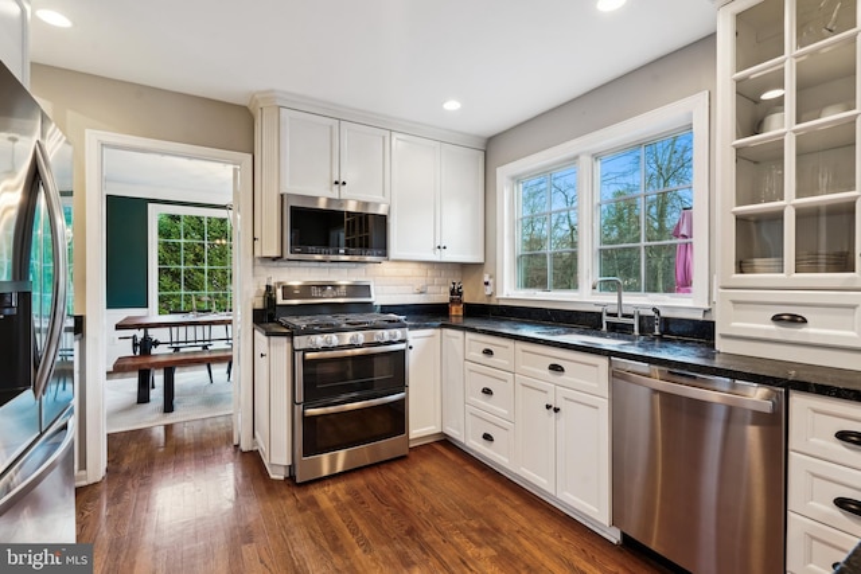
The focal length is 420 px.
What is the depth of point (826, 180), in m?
1.599
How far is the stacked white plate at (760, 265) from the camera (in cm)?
175.1
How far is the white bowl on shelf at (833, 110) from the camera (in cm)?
156.0
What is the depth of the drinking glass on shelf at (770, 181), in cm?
174.9
